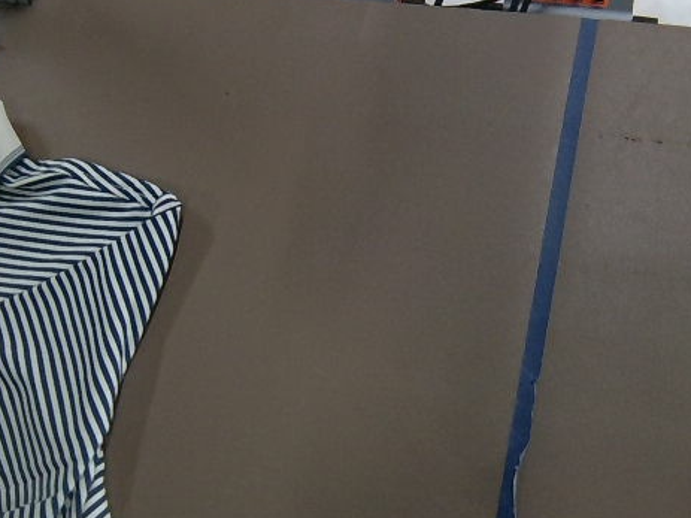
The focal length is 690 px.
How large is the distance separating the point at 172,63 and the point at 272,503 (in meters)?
0.288

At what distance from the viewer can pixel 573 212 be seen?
37.8 cm

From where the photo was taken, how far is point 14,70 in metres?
0.491

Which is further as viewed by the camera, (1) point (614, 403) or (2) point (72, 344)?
(2) point (72, 344)

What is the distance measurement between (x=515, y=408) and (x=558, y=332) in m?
0.047

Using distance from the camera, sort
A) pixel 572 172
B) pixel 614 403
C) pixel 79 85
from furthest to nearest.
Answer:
pixel 79 85 > pixel 572 172 > pixel 614 403

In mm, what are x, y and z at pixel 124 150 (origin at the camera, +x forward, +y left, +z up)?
(453, 141, 70)

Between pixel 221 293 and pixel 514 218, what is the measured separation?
0.571 ft

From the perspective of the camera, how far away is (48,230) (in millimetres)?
442

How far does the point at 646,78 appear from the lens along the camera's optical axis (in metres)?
0.395

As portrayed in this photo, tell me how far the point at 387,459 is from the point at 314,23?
0.278 meters

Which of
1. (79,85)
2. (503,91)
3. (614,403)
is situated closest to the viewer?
(614,403)

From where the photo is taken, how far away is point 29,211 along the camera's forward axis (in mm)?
442

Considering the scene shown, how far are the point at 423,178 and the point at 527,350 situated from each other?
117 millimetres

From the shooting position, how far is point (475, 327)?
0.369 m

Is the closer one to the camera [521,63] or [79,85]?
[521,63]

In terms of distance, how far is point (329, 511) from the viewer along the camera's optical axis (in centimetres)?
35.4

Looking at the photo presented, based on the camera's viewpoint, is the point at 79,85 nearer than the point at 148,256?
No

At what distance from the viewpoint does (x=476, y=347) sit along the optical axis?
366mm

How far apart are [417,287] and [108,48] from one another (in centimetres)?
27.3

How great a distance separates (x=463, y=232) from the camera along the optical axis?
1.273 feet

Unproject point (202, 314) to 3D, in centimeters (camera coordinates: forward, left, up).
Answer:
(40.7, 8.3, -3.2)

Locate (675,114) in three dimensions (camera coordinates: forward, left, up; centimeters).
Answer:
(38.4, -18.8, 8.3)
